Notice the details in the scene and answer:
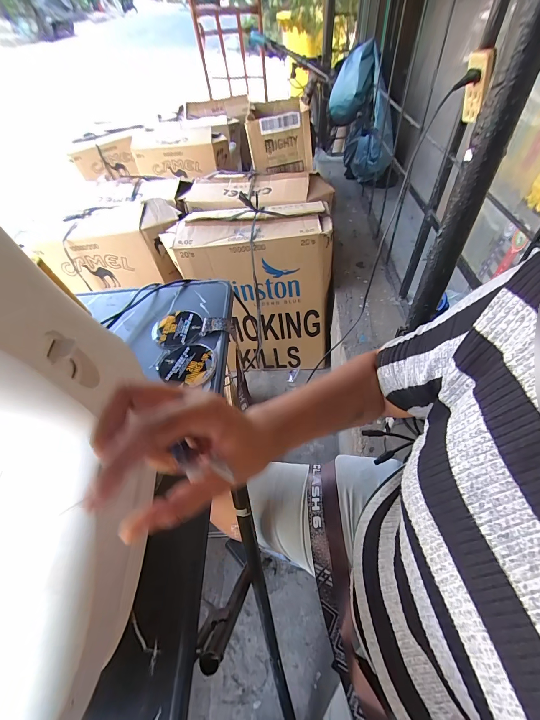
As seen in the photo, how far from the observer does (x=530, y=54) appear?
298mm

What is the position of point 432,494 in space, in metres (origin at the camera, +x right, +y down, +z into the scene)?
(0.112, 0.093, 0.194)

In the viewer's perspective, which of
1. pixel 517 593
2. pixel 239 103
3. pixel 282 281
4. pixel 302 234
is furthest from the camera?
pixel 239 103

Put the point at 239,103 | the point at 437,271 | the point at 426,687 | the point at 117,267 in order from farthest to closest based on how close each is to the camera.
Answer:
the point at 239,103 > the point at 117,267 > the point at 437,271 > the point at 426,687

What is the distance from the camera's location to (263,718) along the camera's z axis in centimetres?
62.9

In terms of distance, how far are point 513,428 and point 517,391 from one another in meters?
0.023

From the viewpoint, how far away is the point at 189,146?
5.691ft

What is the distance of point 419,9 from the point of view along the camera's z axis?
1.034 m

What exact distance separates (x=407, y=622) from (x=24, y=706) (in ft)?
0.876

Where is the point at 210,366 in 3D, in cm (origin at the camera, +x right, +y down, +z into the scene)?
(-7.7, 1.3, 41.0)

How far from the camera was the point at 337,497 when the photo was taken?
478 millimetres

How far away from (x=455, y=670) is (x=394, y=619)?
0.258 ft

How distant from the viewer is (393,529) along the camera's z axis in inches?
11.58

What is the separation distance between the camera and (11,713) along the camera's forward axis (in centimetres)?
15.8

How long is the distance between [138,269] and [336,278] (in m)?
0.693

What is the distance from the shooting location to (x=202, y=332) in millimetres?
451

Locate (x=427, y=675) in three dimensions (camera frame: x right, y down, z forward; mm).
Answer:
(129, 259, 221)

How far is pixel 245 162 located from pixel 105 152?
2.688 feet

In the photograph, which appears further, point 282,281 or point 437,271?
point 282,281

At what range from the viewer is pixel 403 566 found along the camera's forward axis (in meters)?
0.245

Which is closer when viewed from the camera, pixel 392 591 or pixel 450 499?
pixel 450 499

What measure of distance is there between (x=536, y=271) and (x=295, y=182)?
1055 millimetres
